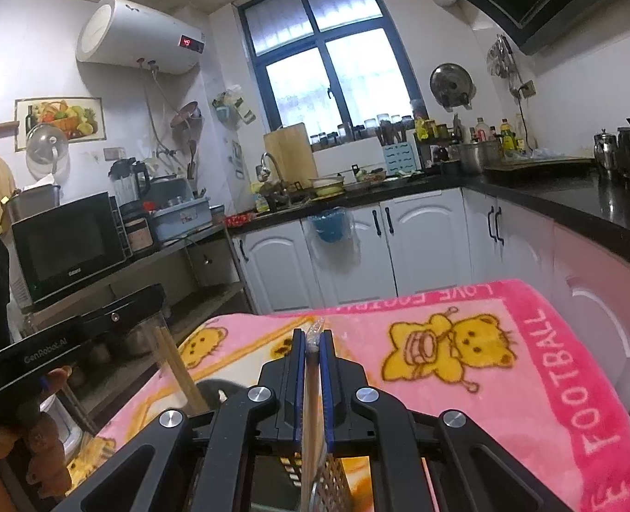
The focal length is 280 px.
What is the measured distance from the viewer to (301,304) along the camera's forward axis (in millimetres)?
1599

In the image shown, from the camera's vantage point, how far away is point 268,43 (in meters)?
1.81

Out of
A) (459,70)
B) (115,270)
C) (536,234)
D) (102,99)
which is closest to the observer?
(536,234)

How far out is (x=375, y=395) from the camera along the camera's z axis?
78mm

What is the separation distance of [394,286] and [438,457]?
4.652ft

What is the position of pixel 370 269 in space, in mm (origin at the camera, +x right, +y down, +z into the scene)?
(284, 67, 1424)

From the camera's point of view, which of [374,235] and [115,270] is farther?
[374,235]

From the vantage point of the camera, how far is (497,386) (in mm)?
274

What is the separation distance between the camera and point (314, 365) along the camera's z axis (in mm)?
110

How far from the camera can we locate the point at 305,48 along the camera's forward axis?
5.735ft

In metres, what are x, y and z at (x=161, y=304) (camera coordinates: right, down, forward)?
(-0.104, 0.032, 0.171)

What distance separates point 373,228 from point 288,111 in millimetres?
1239

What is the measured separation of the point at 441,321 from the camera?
458mm

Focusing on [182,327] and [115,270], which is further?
[182,327]

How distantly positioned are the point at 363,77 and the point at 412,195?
1.09m

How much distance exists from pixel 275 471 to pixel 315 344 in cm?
16.1

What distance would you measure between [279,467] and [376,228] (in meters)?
1.24

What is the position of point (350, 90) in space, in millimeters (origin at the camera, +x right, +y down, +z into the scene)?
(254, -1183, 1763)

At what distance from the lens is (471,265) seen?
4.138ft

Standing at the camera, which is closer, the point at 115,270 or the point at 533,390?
the point at 533,390

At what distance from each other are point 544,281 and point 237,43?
245.6cm

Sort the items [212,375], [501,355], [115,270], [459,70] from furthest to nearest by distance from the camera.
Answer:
1. [459,70]
2. [115,270]
3. [212,375]
4. [501,355]

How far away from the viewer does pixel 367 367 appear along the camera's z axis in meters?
0.40
